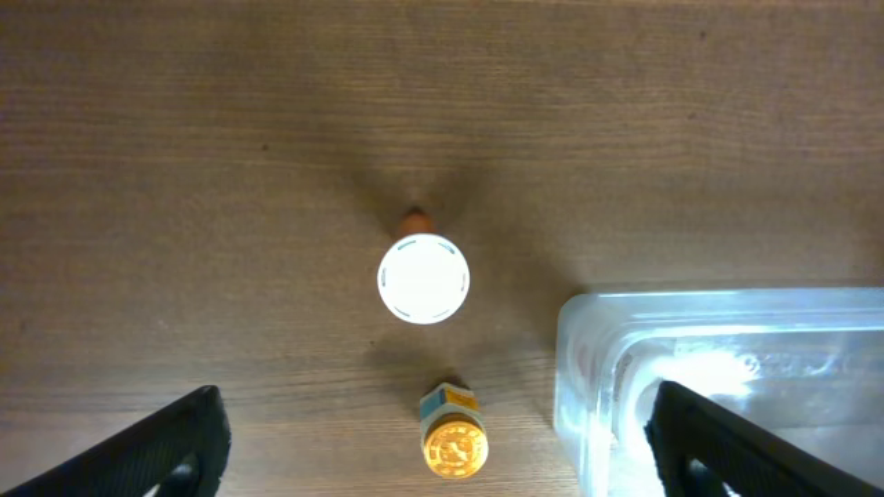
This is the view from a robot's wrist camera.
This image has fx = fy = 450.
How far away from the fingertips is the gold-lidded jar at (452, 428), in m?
approximately 0.190 metres
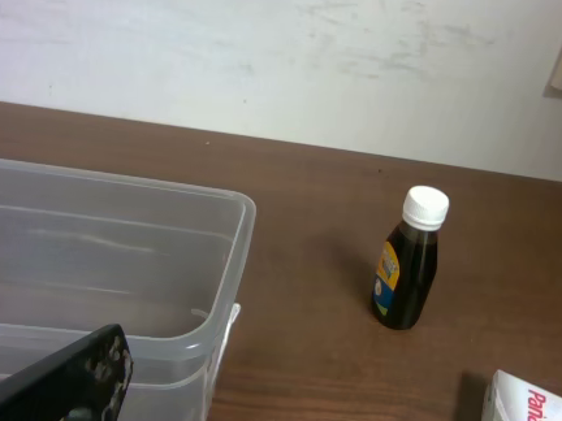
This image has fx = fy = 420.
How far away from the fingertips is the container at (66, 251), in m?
approximately 0.276 metres
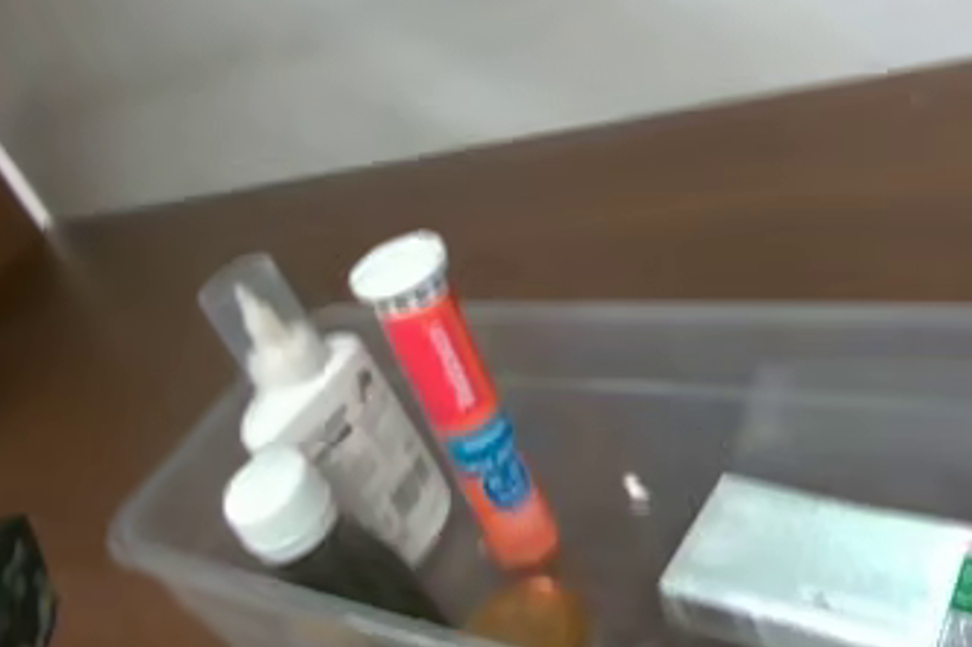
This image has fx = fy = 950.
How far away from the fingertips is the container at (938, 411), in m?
approximately 0.234 metres
